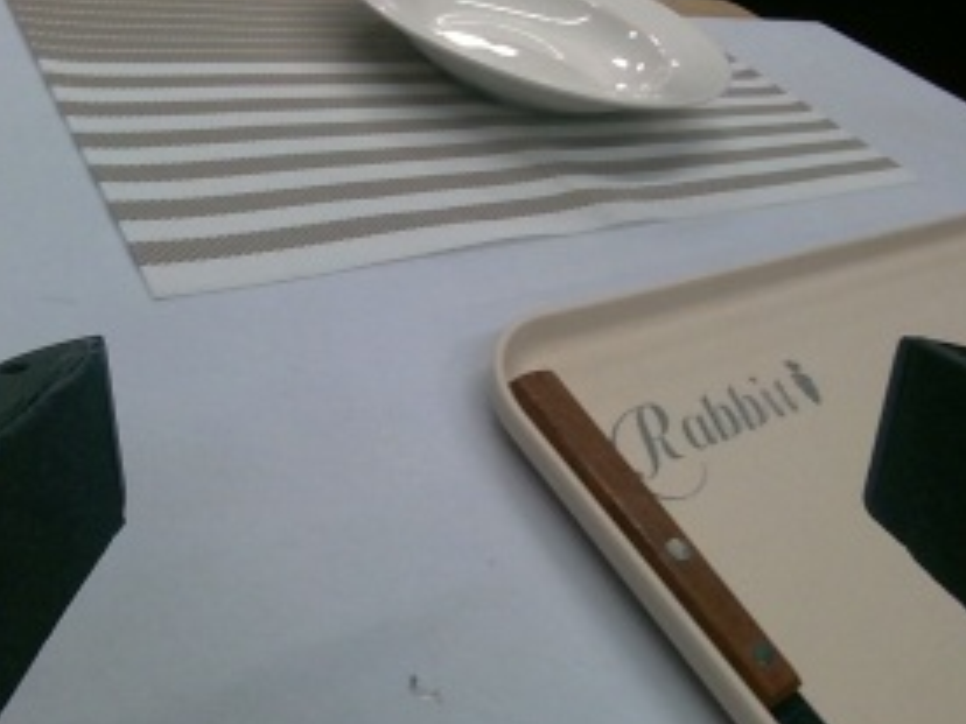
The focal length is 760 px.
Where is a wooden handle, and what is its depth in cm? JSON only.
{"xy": [628, 498], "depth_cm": 18.9}
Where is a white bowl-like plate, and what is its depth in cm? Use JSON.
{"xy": [519, 19], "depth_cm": 45.0}
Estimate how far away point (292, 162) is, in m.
0.29
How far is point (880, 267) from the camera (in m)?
0.34
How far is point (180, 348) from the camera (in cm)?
20.9
